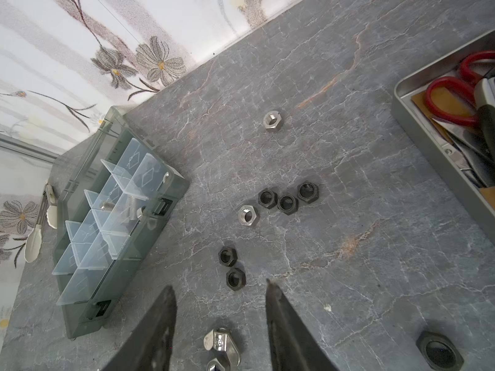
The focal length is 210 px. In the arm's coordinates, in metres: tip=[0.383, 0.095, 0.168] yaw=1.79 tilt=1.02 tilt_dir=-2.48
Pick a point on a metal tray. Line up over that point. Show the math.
Metal tray: pixel (414, 83)
Going straight down, the gripper lands at: (305, 284)
Gap right in the picture ≈ 0.131 m
Gap up in the picture ≈ 0.163 m
Picture right, in the arm's axes = (cos(yaw), sin(yaw)) = (cos(1.79), sin(1.79)) = (-0.217, 0.976)
Picture up, in the arm's axes = (-sin(yaw), cos(yaw)) = (-0.976, -0.217)
Move = gap right * picture right + gap up * picture up = 0.131 * (-0.217, 0.976) + 0.163 * (-0.976, -0.217) = (-0.188, 0.092) m
Goal = tip + move = (0.383, 0.095) + (-0.188, 0.092) = (0.195, 0.187) m
Distance to move = sqrt((-0.188)^2 + 0.092^2) = 0.209 m
Lined up before moving (within 0.02 m)? 0.209 >= 0.02, so no
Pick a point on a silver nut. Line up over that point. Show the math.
Silver nut: pixel (272, 120)
Going straight down, the gripper lands at: (305, 284)
Gap right in the picture ≈ -0.011 m
Gap up in the picture ≈ 0.192 m
Picture right, in the arm's axes = (cos(yaw), sin(yaw)) = (cos(1.79), sin(1.79)) = (-0.217, 0.976)
Picture up, in the arm's axes = (-sin(yaw), cos(yaw)) = (-0.976, -0.217)
Move = gap right * picture right + gap up * picture up = -0.011 * (-0.217, 0.976) + 0.192 * (-0.976, -0.217) = (-0.185, -0.052) m
Goal = tip + move = (0.383, 0.095) + (-0.185, -0.052) = (0.198, 0.043) m
Distance to move = sqrt((-0.185)^2 + (-0.052)^2) = 0.192 m
Lined up before moving (within 0.02 m)? 0.192 >= 0.02, so no
